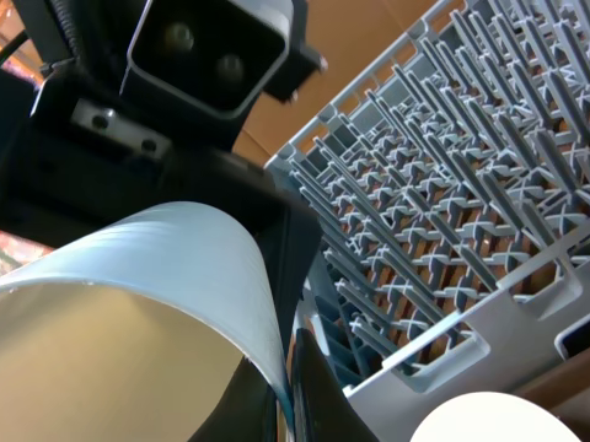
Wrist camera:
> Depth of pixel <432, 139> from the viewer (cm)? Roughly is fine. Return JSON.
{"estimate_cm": 49}
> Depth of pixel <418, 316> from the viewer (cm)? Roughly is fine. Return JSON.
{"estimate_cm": 39}
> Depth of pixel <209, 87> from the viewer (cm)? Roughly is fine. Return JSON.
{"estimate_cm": 14}
